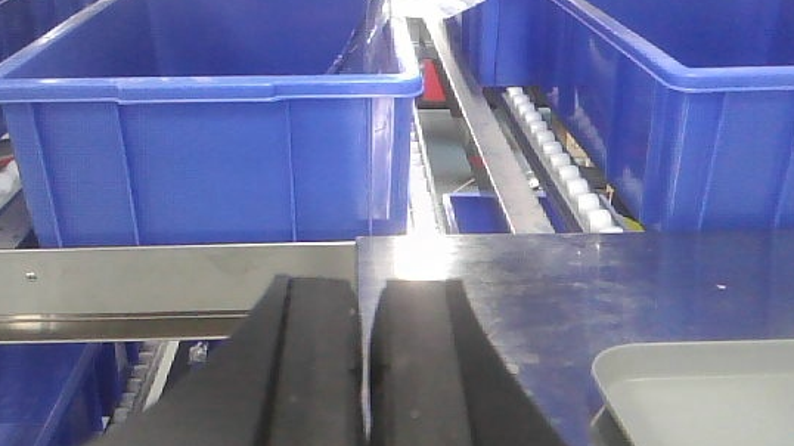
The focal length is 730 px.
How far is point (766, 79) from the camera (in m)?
0.556
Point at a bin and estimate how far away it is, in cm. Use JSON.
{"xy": [194, 110], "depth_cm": 56.5}
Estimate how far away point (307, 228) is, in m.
0.616
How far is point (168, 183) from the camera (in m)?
0.597
